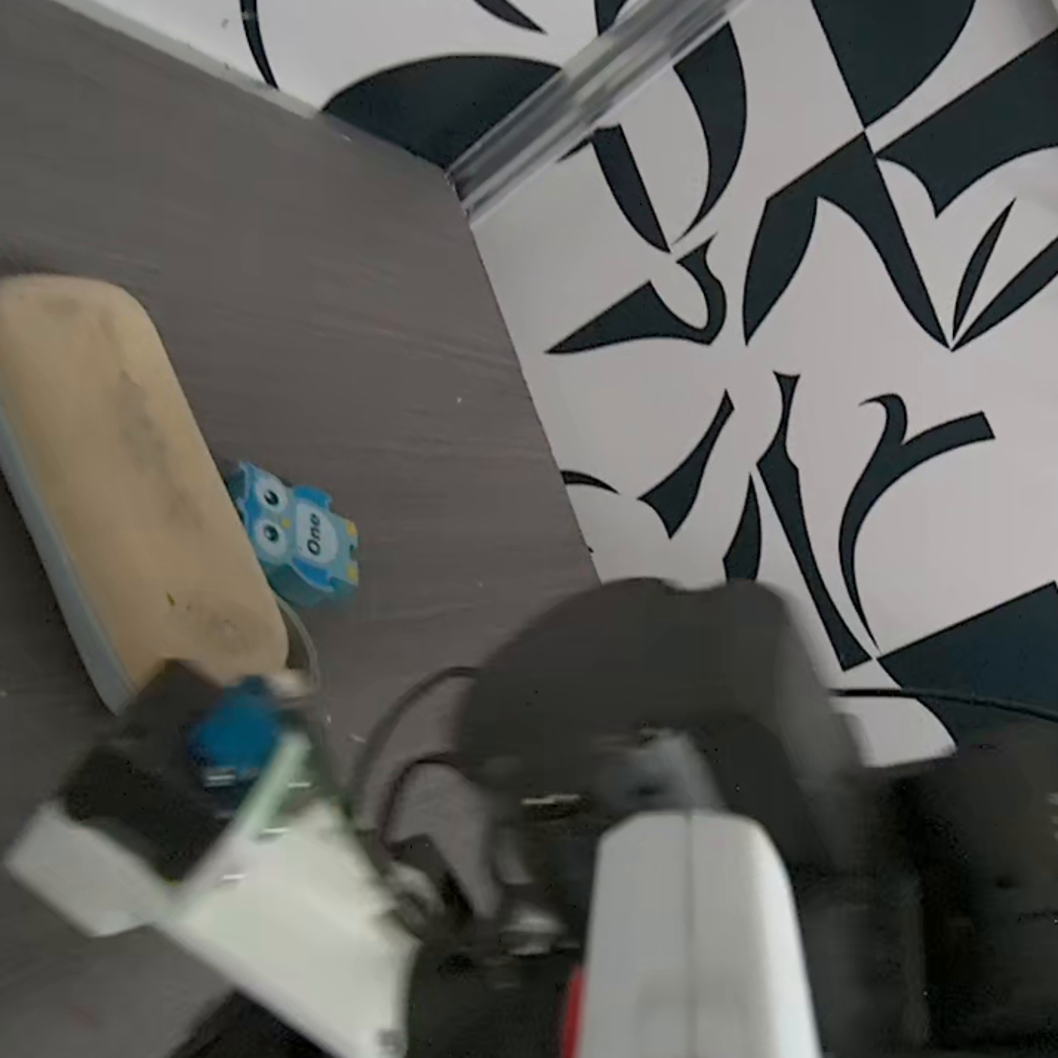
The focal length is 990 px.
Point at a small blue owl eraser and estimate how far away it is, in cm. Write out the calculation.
Location: (307, 546)
Opposite edges: (281, 480), (329, 601)
Size in the image = sqrt((329 - 281)^2 + (601 - 480)^2) = 130 px
Real size ≈ 6.1 cm
Depth = focal length * real size / size in the image = 990 * 6.1 / 130 = 46.5 cm
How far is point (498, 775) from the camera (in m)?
0.18
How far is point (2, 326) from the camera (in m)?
0.38
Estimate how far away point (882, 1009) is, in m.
0.19
